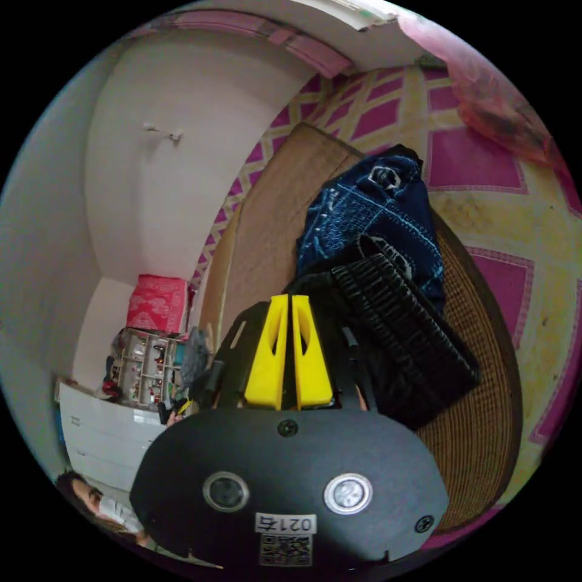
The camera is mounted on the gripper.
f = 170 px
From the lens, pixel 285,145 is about 1.14 m away.
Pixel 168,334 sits 2.59 m from the camera.
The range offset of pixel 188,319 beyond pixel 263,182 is 1.52 m.
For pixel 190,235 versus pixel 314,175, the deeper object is pixel 190,235.
